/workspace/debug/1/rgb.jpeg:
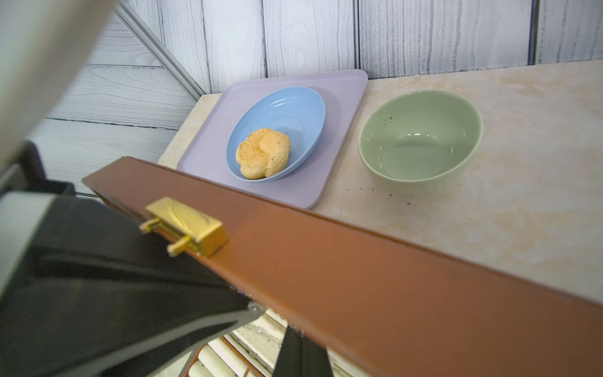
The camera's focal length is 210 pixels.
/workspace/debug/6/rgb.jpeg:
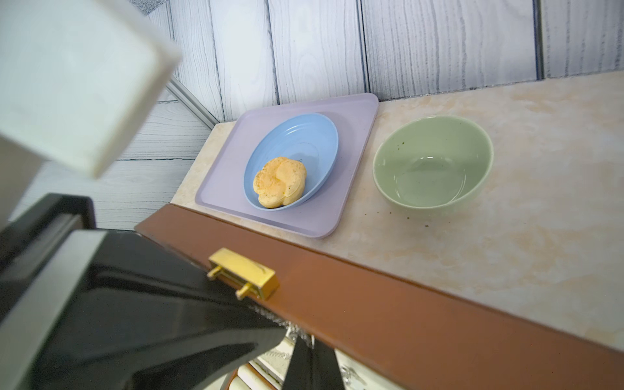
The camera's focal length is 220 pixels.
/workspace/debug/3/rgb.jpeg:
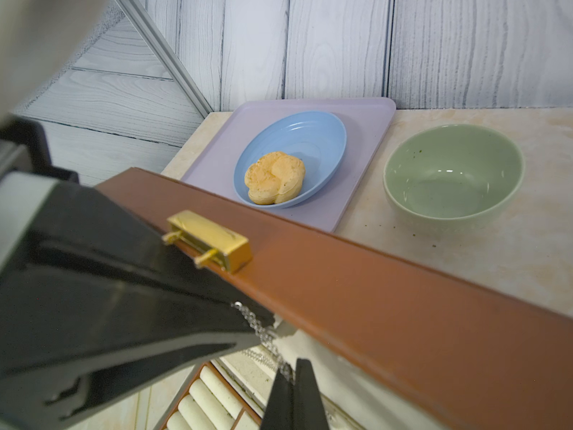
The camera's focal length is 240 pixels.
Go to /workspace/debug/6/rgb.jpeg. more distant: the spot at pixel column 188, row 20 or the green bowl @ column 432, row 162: The spot at pixel column 188, row 20
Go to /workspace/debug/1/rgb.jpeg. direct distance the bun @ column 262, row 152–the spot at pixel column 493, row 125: 30.1 centimeters
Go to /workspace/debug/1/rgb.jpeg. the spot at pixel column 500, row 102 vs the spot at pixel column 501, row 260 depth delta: 6.3 centimeters
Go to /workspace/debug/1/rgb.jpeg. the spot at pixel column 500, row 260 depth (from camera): 19.5 centimeters
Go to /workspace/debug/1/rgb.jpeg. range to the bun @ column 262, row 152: 33.5 centimeters
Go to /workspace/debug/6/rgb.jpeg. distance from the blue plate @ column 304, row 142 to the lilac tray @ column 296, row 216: 14.2 centimeters
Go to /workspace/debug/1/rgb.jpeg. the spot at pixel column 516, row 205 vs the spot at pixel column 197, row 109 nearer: The spot at pixel column 516, row 205
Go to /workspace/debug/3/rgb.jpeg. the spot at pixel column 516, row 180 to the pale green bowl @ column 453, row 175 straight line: 6.4 centimeters
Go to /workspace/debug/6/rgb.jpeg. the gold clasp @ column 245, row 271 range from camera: 7.6 centimeters
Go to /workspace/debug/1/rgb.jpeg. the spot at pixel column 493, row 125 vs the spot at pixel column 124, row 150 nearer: The spot at pixel column 493, row 125
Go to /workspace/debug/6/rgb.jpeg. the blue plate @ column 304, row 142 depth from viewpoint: 40.8 centimeters
